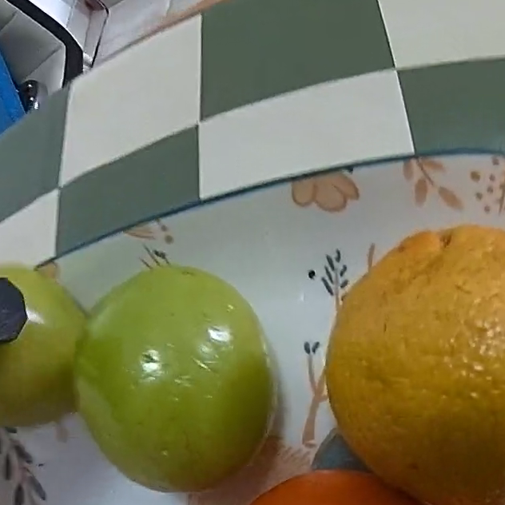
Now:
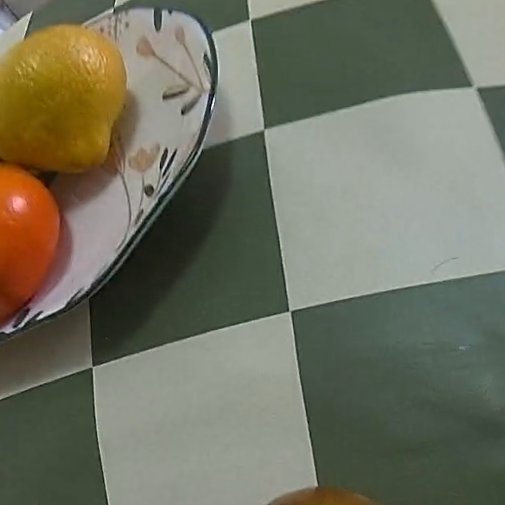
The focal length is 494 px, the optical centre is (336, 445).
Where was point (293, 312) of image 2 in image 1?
out of view
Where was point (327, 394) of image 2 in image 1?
out of view
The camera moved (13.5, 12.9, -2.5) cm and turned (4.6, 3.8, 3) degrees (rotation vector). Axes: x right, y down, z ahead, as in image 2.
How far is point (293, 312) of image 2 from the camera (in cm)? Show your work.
Same point in image 1: out of view, so can't triangulate
Depth by eye ≈ 15.4 cm
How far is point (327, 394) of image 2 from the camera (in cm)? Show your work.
Same point in image 1: out of view, so can't triangulate
Depth by eye ≈ 15.2 cm
